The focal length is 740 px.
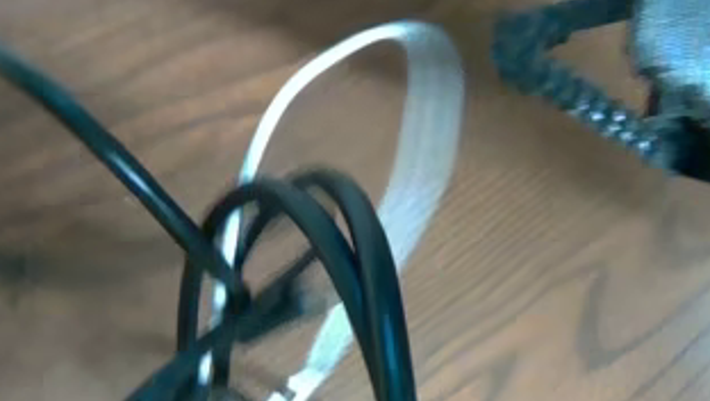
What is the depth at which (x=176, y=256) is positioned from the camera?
14.11 inches

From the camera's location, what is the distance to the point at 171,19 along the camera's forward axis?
39.9 centimetres

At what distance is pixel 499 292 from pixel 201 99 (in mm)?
191

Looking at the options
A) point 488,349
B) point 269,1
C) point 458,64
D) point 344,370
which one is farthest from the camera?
point 458,64

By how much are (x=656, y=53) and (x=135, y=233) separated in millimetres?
279

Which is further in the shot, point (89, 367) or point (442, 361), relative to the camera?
point (442, 361)

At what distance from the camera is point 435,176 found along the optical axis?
42.0cm

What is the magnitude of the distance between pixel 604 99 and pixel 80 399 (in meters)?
0.247

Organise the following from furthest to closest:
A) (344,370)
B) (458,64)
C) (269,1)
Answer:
(458,64), (269,1), (344,370)

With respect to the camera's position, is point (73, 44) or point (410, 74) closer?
point (73, 44)

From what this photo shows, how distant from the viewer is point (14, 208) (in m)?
0.342

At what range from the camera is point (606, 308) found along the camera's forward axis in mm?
430

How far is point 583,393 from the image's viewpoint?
40.6cm

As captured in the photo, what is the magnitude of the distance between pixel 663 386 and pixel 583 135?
0.162m

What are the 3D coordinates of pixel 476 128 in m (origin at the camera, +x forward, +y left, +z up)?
(0.440, -0.074, 0.043)

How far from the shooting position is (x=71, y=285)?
339 millimetres

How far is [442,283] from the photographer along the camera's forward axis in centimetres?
40.0

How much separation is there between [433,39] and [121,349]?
252 millimetres

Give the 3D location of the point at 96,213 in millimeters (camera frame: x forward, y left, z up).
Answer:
(352, 119, -6)

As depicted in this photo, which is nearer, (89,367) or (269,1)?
(89,367)

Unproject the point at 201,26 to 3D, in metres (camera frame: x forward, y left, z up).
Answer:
(0.403, 0.081, 0.092)

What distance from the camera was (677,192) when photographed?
478 millimetres

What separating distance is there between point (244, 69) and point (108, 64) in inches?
2.68
